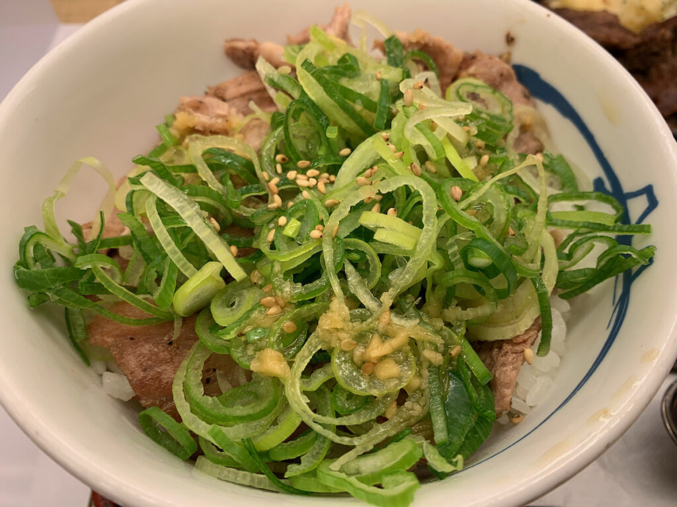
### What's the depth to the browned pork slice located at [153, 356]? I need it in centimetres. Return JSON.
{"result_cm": 16.8}

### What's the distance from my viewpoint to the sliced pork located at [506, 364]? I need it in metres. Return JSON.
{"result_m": 0.162}

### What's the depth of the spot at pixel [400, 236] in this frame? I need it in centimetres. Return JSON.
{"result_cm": 15.6}

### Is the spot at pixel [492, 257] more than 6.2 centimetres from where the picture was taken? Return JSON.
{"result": true}

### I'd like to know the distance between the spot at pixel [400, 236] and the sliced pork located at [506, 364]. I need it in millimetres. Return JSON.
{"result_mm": 39}

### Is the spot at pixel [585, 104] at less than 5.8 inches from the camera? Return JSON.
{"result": false}

